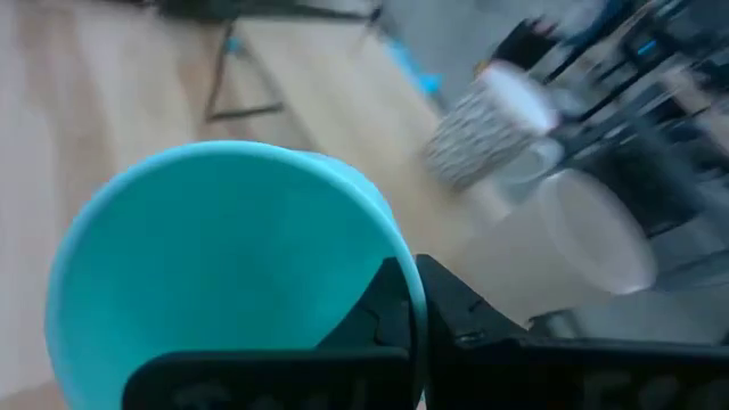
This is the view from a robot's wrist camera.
### If I'm looking through this camera, how far away is point [281, 256]?
roughly 133 mm

### Please tell me the depth of point [524, 113] as seen from the camera.
roughly 317 mm

### What is the distance between the camera and point [682, 235]?
roughly 2576 mm

### Now find how far point [275, 285] is from point [524, 113].
roughly 272 mm

### Depth estimate for point [582, 43], please.
roughly 3030 mm

### Would you say point [673, 166] or point [275, 285] is farther from the camera?
point [673, 166]

